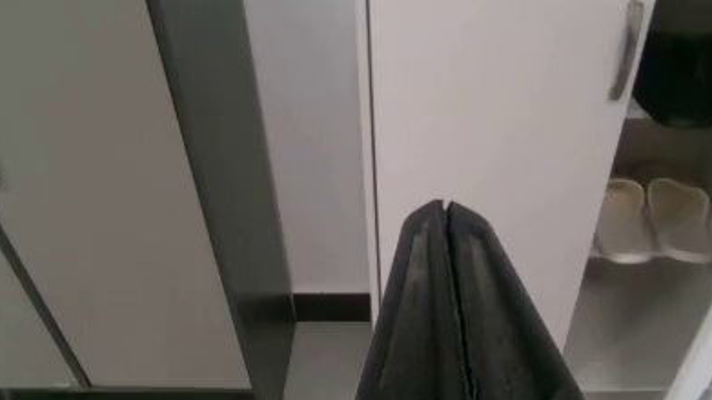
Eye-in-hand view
Question: Depth-wise, how much farther is the spot at (288, 390) than the spot at (30, 91), in inches? Return JSON.
Answer: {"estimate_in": 15.7}

Question: Would you say the spot at (268, 250) lies more than 85 in from where the camera is? Return JSON.
Answer: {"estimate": false}

Question: Of the two, the spot at (159, 75) and the spot at (694, 210), which is closest to the camera? Return JSON.
Answer: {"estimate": "spot at (159, 75)"}

Question: In this picture, how far from the camera is the spot at (164, 108), in inches? Return JSON.
Answer: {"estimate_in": 22.6}

Question: Given 50 in, is the spot at (101, 293) nearer the camera than that? Return JSON.
Answer: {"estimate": true}

Question: distance from the spot at (159, 75) to the spot at (101, 293), in inches? Return JSON.
Answer: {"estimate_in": 12.1}

